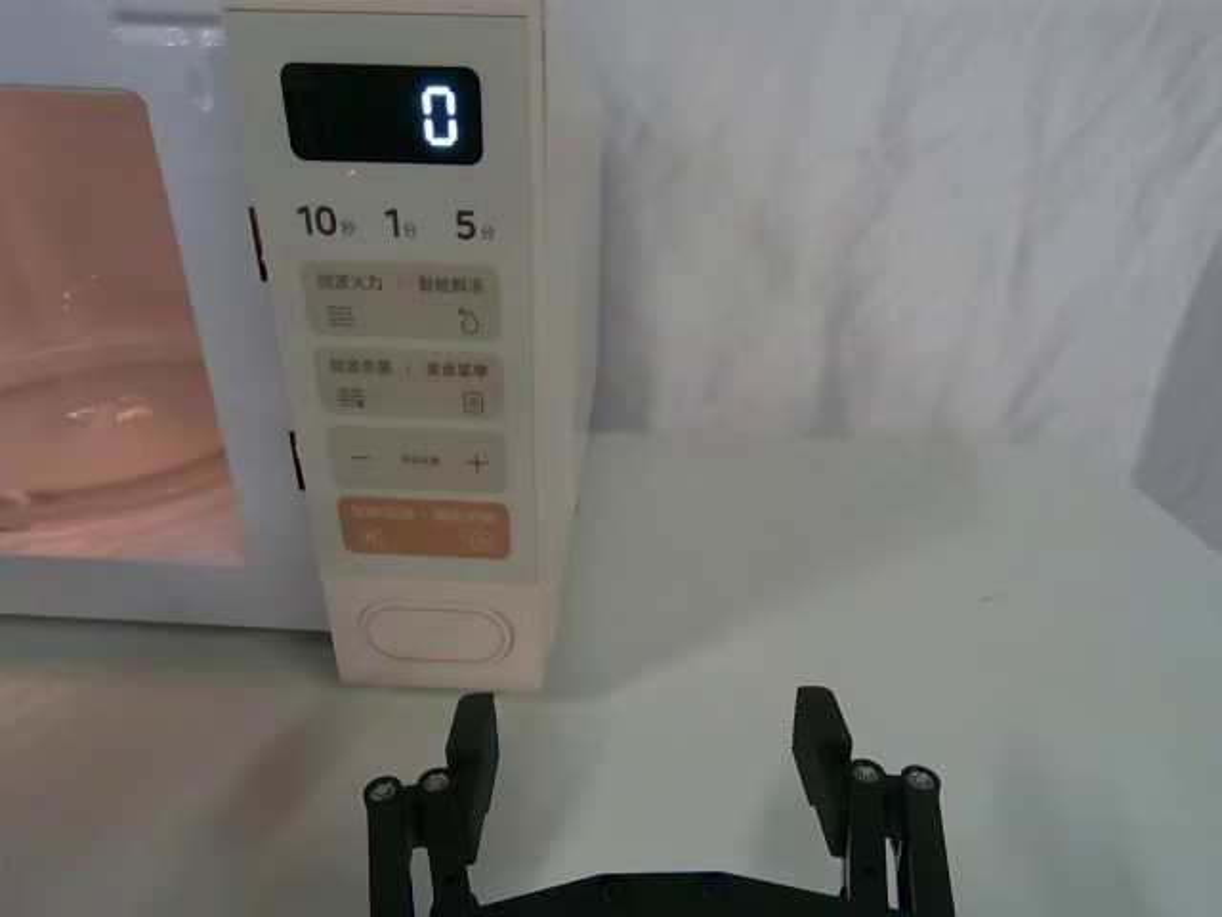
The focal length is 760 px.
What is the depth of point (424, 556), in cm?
26.5
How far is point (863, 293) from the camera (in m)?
0.57
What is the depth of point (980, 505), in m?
0.47
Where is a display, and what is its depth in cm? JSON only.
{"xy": [382, 115], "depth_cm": 20.0}
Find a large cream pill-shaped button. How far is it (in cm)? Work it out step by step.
Pixel: (436, 631)
Edge pixels: (359, 629), (512, 637)
Size in the image = sqrt((512 - 359)^2 + (637 - 629)^2) = 153 px
Real size: about 5.8 cm
Distance from the camera = focal length * real size / size in the image = 760 * 5.8 / 153 = 28.8 cm
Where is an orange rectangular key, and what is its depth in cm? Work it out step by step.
Pixel: (424, 526)
Edge pixels: (340, 525), (507, 531)
Size in the image = sqrt((507 - 340)^2 + (531 - 525)^2) = 167 px
Real size: about 5.9 cm
Distance from the camera = focal length * real size / size in the image = 760 * 5.9 / 167 = 26.9 cm
